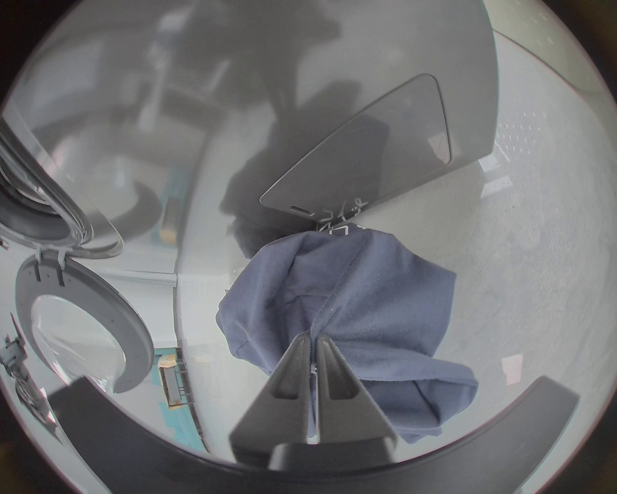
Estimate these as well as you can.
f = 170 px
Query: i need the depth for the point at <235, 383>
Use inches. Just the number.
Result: 16.1
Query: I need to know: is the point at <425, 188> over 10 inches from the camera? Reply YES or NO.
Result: NO.
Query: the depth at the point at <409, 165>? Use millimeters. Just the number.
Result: 98
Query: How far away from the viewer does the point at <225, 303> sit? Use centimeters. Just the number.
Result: 15.6
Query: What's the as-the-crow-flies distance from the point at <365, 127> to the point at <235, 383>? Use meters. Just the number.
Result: 0.651
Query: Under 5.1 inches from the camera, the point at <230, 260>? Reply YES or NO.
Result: NO.
